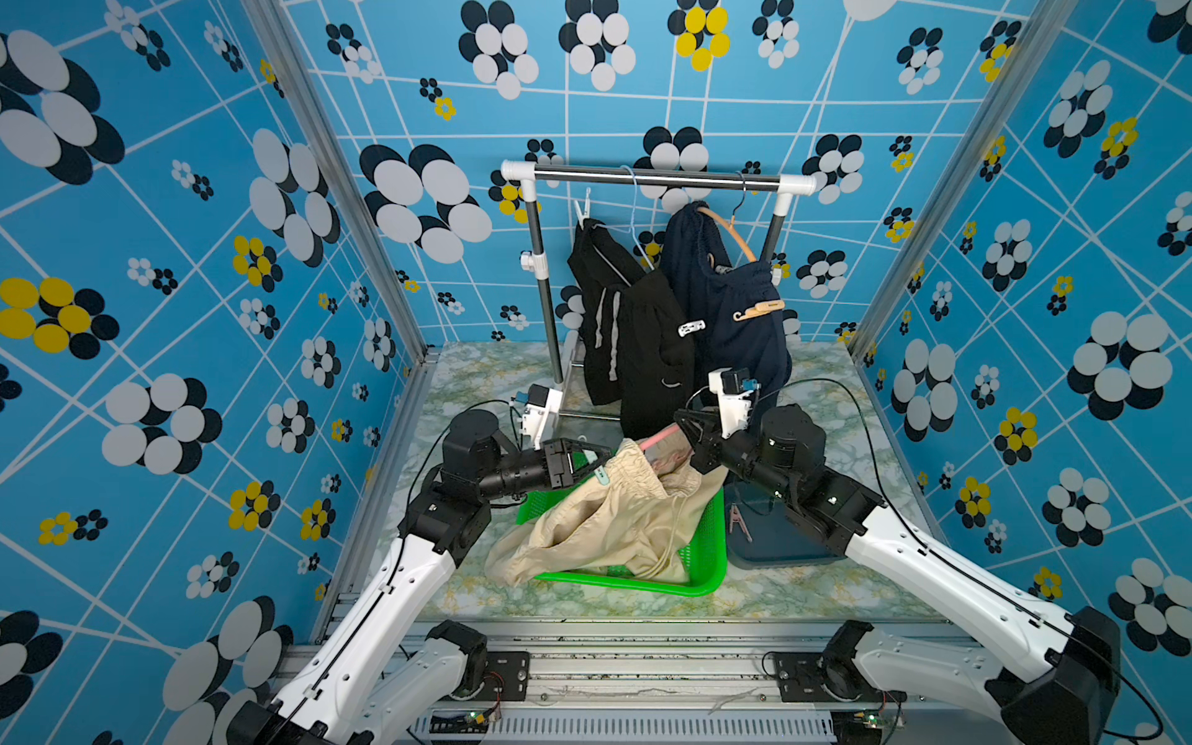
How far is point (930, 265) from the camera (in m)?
0.98
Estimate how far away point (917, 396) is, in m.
1.03
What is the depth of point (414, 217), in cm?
97.7
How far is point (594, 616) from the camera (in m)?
0.82
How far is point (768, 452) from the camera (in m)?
0.54
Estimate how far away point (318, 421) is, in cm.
85.8
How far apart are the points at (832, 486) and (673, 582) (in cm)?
37.5
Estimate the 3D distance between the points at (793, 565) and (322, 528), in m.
0.89
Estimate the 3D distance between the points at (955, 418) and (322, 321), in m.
1.27
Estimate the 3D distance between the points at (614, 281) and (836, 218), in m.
0.51
